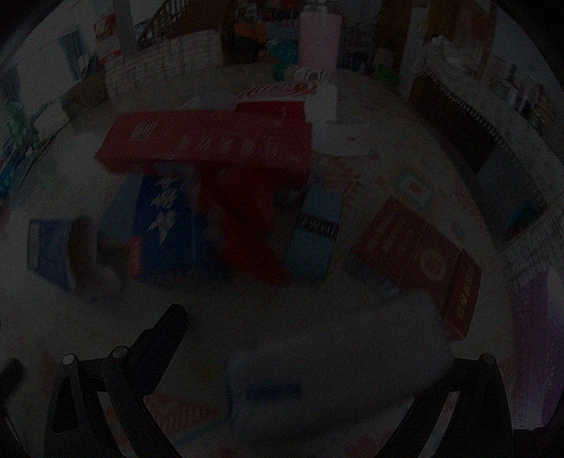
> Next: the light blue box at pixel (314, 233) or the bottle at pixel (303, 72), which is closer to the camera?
the light blue box
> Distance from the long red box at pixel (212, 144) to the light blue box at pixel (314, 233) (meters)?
0.075 m
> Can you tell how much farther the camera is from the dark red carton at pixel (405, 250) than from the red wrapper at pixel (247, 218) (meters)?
0.023 m
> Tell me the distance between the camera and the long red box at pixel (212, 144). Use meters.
0.103 m
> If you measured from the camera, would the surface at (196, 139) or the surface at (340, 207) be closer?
the surface at (196, 139)
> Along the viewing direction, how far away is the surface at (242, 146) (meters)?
0.105 m
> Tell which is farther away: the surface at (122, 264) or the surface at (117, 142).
the surface at (122, 264)
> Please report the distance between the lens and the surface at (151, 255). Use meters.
0.095 m
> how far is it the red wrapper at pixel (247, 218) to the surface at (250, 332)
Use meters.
0.063 m
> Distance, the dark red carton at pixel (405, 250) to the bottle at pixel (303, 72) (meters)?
0.305 m
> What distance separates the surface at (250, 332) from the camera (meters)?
0.110 m
